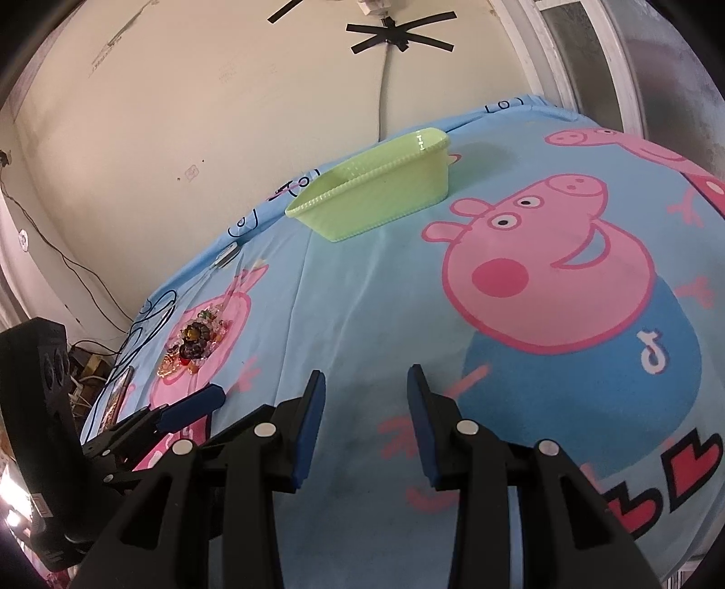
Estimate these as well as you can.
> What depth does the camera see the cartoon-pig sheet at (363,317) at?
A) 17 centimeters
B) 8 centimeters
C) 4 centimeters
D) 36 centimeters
A
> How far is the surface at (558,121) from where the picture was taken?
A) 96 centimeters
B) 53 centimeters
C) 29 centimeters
C
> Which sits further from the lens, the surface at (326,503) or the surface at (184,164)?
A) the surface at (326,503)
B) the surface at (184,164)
B
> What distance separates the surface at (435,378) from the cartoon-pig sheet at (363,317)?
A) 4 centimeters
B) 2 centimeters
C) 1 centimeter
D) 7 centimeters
D
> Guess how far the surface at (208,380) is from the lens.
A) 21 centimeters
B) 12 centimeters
A
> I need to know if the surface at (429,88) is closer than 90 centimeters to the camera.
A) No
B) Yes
B
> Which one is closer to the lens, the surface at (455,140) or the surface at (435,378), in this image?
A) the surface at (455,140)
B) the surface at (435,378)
B
